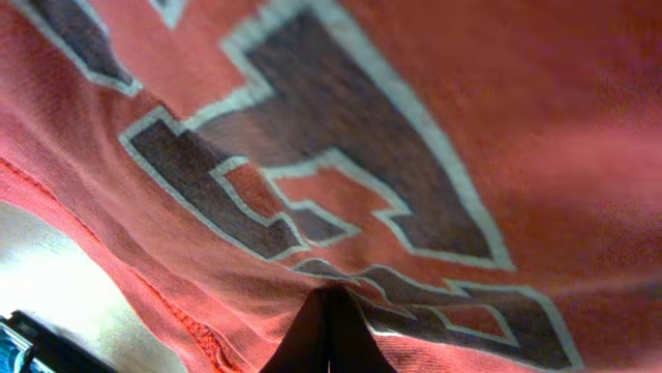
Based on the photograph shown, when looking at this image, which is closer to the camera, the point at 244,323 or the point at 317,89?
the point at 317,89

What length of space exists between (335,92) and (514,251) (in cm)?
5.1

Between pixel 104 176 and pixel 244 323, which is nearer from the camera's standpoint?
pixel 104 176

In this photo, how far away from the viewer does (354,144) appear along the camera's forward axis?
69mm

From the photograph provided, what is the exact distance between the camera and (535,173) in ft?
0.204

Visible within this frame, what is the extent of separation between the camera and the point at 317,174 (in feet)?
0.248

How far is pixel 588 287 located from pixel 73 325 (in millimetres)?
474

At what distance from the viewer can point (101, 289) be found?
281mm

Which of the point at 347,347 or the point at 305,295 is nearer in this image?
the point at 347,347

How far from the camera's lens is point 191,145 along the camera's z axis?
8.6 centimetres

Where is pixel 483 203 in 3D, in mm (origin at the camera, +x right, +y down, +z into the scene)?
(31, 4, 68)

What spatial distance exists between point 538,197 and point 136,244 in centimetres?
11.4

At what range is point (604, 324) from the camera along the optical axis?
76mm

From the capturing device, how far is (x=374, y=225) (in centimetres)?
7.8

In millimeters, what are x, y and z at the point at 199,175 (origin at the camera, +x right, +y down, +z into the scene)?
(-34, -3, 88)

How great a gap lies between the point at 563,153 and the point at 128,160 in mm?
102

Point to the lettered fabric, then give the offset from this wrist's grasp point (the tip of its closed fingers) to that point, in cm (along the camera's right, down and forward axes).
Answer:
(341, 155), offset (0.3, -4.1, -2.3)

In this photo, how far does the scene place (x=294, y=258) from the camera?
92 millimetres
